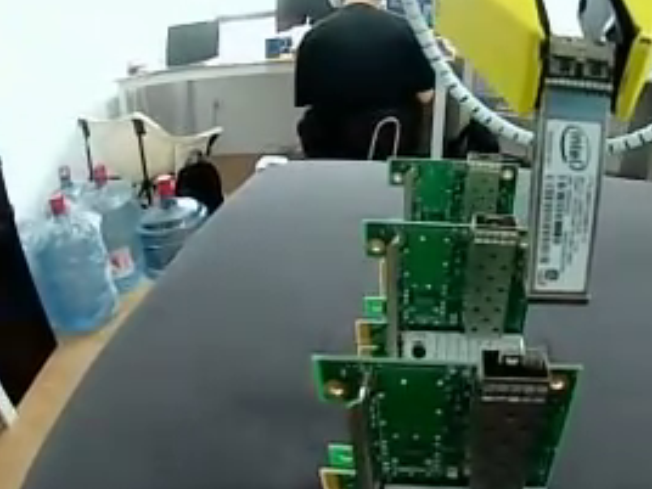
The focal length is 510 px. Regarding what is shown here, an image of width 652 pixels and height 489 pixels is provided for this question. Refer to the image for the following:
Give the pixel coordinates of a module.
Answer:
(563,203)

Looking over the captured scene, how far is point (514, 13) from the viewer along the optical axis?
0.345ft

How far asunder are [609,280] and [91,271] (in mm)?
1729

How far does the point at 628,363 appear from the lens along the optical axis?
31.1 centimetres

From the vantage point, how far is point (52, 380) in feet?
5.050

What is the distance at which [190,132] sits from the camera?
133.99 inches

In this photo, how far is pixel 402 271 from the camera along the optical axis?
0.629 feet

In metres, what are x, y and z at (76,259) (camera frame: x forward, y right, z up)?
(1.675, -0.900, -0.013)

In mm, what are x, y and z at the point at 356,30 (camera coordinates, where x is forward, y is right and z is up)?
(1730, 64, 765)

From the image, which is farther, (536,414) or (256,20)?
(256,20)

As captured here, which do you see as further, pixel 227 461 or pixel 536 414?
pixel 227 461

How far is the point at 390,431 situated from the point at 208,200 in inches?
84.92

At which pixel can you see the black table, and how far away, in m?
[147,397], 0.334 m

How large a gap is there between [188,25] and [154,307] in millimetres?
2537

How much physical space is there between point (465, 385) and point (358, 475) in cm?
4.1

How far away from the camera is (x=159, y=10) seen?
9.577 ft

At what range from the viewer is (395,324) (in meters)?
0.195

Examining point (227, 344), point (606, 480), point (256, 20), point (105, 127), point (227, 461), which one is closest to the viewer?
point (606, 480)

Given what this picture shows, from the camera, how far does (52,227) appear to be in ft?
5.401

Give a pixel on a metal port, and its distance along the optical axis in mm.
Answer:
[507,434], 106 mm
